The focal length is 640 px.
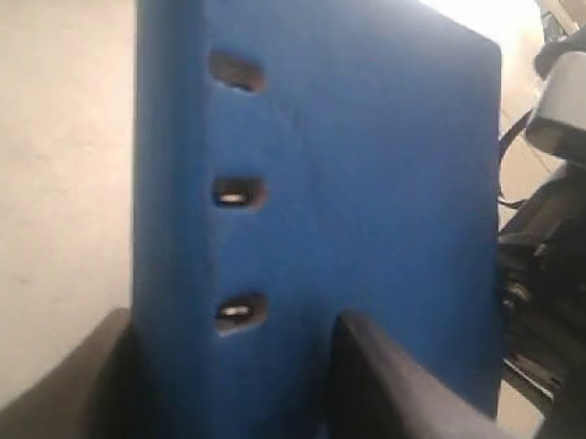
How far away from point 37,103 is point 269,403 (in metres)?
0.20

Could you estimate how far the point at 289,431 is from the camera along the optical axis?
7.4cm

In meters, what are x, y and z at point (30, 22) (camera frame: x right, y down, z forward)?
(-0.109, -0.082, 0.261)

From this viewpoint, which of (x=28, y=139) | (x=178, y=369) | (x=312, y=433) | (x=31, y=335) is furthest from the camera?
(x=28, y=139)

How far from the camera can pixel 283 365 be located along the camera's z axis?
3.68 inches

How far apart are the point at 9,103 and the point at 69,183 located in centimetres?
3.7

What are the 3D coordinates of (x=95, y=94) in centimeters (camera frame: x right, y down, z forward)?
(-8.3, -5.3, 26.7)

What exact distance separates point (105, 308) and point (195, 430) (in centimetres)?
14.7

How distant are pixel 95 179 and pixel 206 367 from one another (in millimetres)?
161

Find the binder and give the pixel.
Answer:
(355, 165)

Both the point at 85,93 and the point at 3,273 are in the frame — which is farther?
the point at 85,93

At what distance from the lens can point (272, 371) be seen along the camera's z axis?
0.09 m

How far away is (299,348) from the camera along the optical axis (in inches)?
4.65

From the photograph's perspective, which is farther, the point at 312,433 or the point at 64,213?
the point at 64,213

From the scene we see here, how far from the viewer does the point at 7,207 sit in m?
0.21

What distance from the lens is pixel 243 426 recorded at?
101 mm

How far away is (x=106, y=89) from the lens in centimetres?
27.3

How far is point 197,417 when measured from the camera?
7.8cm
